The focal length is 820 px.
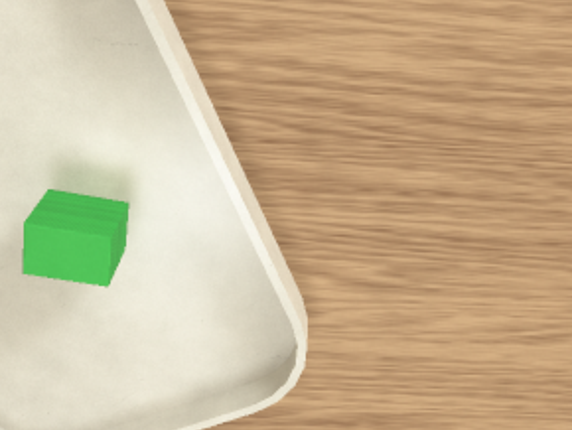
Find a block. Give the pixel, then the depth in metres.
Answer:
[75,237], 0.333 metres

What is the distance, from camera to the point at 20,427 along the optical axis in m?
0.42

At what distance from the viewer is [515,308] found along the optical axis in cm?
38.2

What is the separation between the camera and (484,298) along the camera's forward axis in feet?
1.25

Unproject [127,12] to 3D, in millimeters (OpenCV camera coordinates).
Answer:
(-60, -77, 330)

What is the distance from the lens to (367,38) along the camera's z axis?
1.090 feet

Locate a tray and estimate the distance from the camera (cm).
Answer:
[20, 113], 34.9 cm

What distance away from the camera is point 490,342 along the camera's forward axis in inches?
15.39

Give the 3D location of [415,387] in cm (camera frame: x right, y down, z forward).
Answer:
(6.5, 8.7, 40.4)

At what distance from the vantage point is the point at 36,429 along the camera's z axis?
41.9 centimetres

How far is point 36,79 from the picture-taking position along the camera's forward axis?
0.34 meters

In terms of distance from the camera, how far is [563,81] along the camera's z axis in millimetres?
336
